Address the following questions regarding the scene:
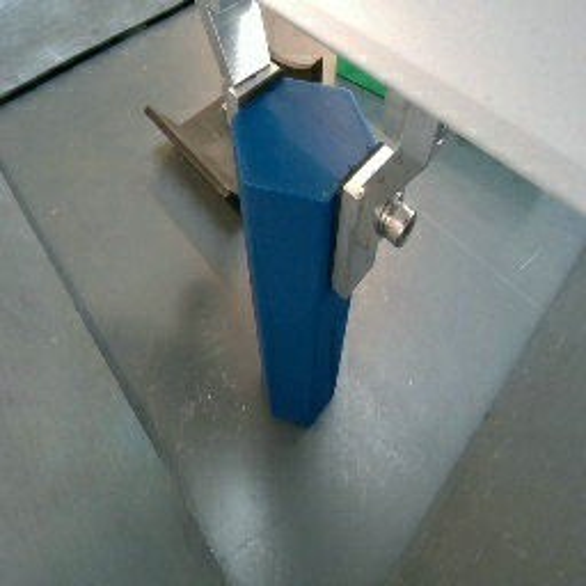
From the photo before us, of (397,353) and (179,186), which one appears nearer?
(397,353)

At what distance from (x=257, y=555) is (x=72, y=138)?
1.137ft

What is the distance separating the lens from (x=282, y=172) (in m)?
0.114

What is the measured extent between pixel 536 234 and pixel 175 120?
34.8 cm

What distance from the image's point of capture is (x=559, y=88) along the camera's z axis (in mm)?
60

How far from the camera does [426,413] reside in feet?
0.755

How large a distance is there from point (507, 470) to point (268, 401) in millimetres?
131

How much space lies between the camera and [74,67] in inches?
16.52

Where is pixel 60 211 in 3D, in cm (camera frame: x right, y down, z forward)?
(-20.2, -5.5, 31.7)

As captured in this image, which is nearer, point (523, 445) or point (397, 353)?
point (523, 445)

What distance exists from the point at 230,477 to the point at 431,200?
0.238 metres

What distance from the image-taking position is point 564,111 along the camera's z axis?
6.1cm

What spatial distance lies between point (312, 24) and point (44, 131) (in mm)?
385

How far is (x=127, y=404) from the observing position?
0.224 metres

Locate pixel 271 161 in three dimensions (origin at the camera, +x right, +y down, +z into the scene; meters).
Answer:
(-0.005, -0.032, 0.117)

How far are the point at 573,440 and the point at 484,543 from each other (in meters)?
0.060

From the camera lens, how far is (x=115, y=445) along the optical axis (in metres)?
0.200

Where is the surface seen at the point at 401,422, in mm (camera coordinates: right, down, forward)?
(74, 62, 228)

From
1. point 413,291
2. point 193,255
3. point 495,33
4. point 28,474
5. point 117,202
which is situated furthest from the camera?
point 117,202

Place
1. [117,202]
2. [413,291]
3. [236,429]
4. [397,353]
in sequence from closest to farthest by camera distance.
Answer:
[236,429] → [397,353] → [413,291] → [117,202]

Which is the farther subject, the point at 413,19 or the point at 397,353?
the point at 397,353

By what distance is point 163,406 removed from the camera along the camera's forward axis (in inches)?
9.31

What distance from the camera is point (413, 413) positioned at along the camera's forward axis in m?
0.230
